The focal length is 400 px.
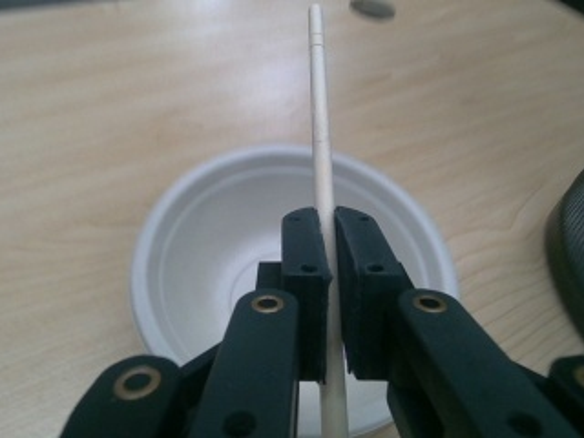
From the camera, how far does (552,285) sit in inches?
9.15

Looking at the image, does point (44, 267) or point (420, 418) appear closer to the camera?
point (420, 418)

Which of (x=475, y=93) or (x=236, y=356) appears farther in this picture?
(x=475, y=93)

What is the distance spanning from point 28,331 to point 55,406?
0.122 feet

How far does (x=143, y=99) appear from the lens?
0.28 m

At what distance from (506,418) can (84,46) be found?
0.35 m

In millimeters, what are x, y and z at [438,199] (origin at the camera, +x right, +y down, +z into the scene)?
(96, -12, 260)

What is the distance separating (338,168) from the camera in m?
0.20

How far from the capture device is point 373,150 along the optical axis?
0.916 feet

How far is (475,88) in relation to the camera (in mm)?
347

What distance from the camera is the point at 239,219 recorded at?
8.24 inches

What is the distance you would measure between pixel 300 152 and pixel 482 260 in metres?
0.13

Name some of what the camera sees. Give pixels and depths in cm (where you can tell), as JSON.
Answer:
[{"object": "thin wooden stick", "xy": [320, 137]}, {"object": "white paper bowl", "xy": [199, 229], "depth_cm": 19.0}]

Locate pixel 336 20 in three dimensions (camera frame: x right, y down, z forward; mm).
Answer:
(43, -192, 384)

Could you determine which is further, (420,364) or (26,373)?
(26,373)

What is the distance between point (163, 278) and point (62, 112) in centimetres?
16.6

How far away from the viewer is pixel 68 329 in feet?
0.58

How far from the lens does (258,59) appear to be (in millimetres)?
325
